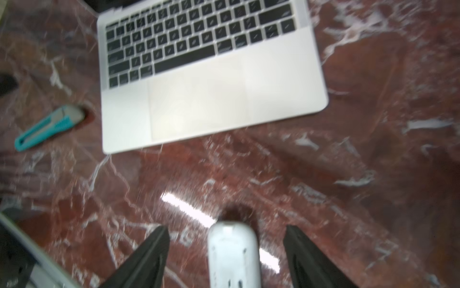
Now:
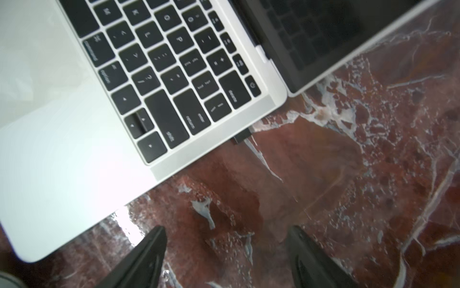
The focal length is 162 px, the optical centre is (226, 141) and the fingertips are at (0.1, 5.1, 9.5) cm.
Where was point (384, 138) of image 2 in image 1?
[418, 10]
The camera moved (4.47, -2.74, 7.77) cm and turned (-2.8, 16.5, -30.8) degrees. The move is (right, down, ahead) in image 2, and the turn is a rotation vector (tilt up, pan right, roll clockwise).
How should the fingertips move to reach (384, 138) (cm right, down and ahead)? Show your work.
Match in image 1: (418, 10)
Lens distortion: small, but non-square pixels can throw off triangulation
Depth by eye ≈ 14.9 cm
Right of the camera ≈ 14.7 cm
Down from the camera ≈ -0.3 cm
Offset = (right, down, depth) − fingertips = (14.7, -0.3, 14.9) − (0.1, 5.1, 9.5) = (14.6, -5.4, 5.4) cm
Is that point where the fingertips would close? no
